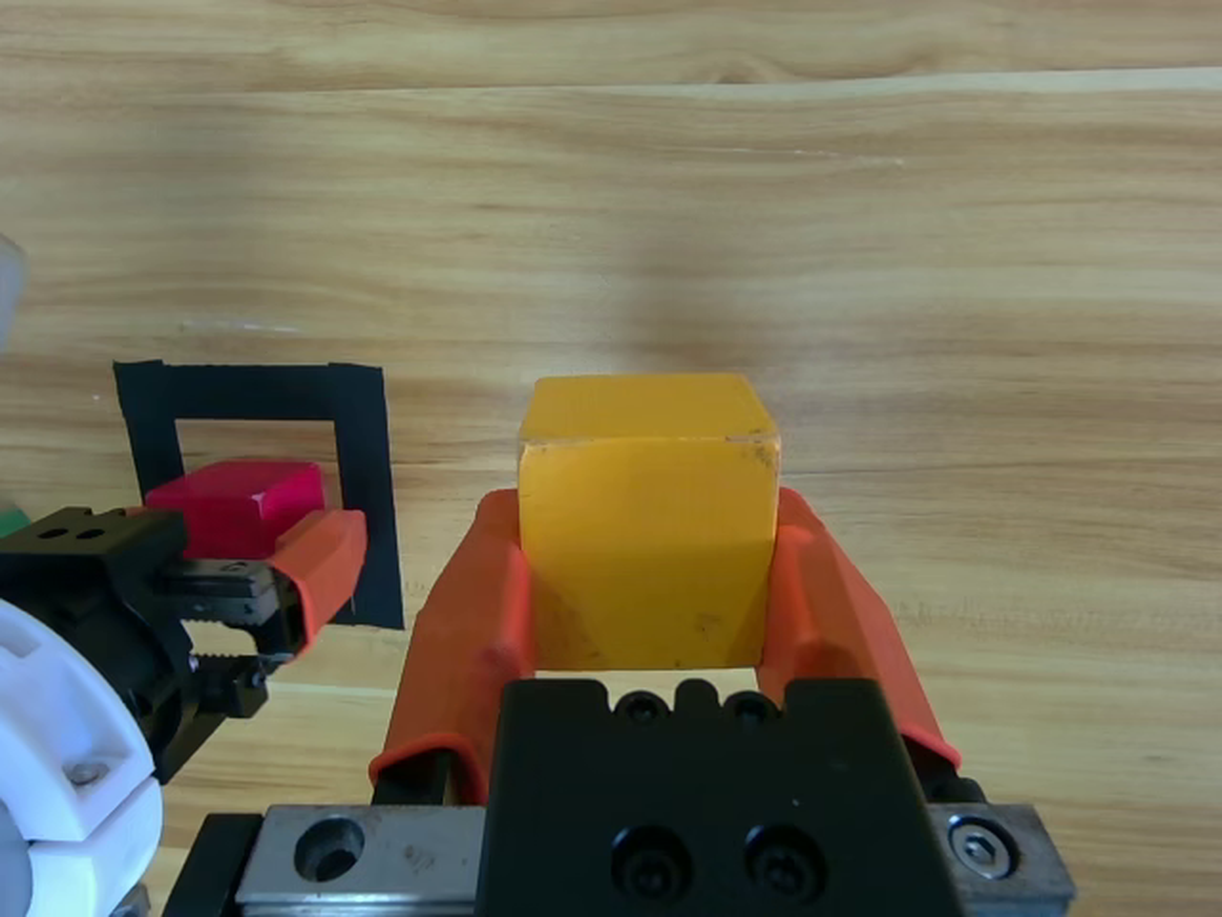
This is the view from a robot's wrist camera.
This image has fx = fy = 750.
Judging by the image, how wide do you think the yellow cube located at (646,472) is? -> 0.040 m
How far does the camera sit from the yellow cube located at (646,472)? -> 0.117 m
